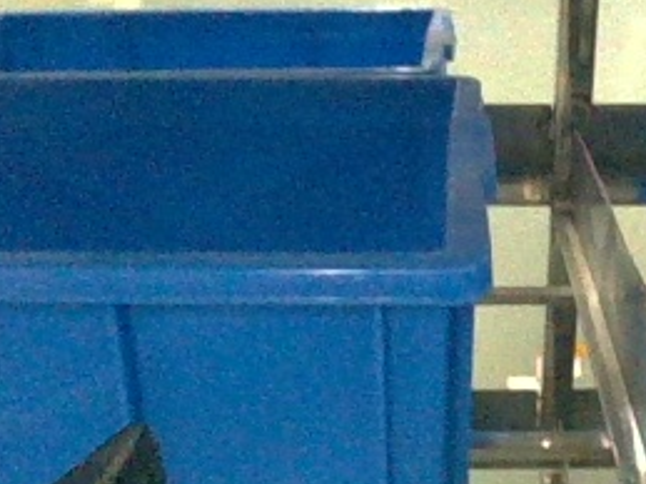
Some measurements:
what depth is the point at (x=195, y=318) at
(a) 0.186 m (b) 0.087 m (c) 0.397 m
(c)
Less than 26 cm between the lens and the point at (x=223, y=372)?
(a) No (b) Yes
(a)
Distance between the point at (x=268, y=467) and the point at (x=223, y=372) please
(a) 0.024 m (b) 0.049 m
(b)
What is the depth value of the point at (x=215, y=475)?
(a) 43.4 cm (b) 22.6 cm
(a)
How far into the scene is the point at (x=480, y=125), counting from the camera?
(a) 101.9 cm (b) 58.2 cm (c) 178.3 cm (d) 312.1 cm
(b)
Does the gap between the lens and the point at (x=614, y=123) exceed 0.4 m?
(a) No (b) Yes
(b)
